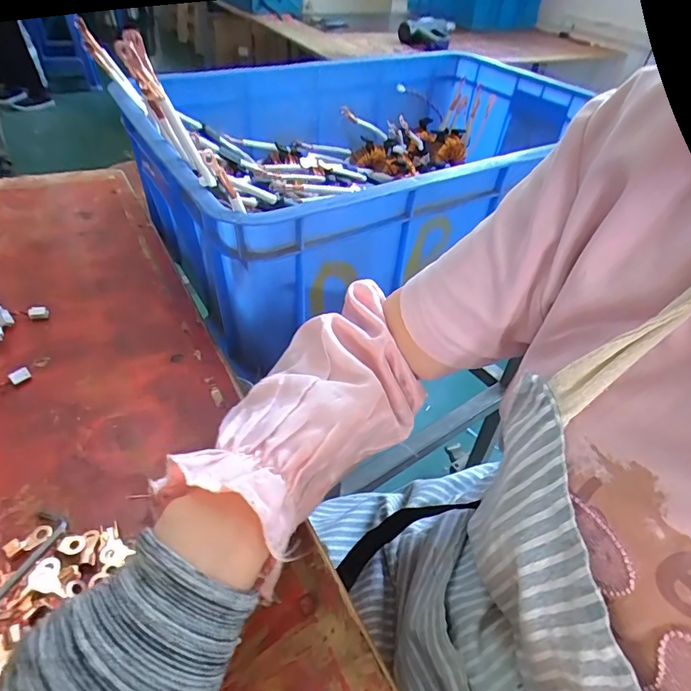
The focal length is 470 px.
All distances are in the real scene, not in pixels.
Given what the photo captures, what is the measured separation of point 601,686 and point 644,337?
138 mm

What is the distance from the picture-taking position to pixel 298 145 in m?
0.773

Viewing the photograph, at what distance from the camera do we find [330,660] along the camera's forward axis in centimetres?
26.0

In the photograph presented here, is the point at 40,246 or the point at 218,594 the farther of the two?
the point at 40,246

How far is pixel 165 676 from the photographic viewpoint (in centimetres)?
17.9

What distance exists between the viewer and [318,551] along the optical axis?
0.302 metres

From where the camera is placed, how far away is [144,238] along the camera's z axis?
1.873 ft

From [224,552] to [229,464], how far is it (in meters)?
0.042

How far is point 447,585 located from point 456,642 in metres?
0.042

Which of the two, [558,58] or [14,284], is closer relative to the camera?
[14,284]

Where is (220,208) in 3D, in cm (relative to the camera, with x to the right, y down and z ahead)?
(-9.7, -10.6, 36.5)

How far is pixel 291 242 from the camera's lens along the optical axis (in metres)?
0.394

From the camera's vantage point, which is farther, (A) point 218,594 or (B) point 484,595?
(B) point 484,595

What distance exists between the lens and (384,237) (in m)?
0.451

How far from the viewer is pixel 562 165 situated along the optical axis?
23.2 centimetres

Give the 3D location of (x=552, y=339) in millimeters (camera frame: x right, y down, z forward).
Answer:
(106, -3, 242)

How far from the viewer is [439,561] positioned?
389 millimetres

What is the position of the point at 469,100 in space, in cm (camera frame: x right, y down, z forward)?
(22.3, -44.0, 84.4)

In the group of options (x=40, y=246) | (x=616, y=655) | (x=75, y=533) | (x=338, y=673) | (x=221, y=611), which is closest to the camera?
(x=616, y=655)

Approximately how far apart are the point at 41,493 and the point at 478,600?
309 millimetres

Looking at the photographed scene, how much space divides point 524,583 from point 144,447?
0.270m

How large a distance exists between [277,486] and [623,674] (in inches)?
6.11

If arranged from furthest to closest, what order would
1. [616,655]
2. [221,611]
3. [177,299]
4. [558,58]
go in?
[558,58], [177,299], [221,611], [616,655]
